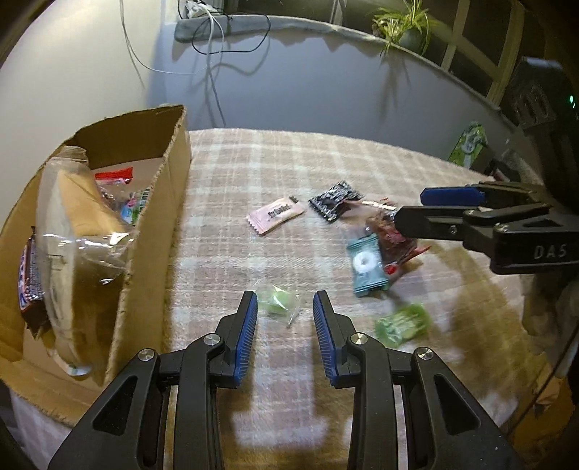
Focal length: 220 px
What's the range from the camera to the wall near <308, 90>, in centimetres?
Around 55.1 centimetres.
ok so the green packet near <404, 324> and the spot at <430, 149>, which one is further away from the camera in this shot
The spot at <430, 149>.
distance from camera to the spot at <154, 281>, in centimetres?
Around 10.4 centimetres.
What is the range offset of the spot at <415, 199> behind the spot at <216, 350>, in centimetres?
Around 15.8 centimetres.
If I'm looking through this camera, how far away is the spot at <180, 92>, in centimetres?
Around 50.1 centimetres.
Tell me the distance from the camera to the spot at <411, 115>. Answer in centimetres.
Around 61.2 centimetres.
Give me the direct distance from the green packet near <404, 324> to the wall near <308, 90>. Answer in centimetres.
Around 65.6 centimetres.
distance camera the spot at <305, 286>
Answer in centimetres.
Around 14.9 centimetres.
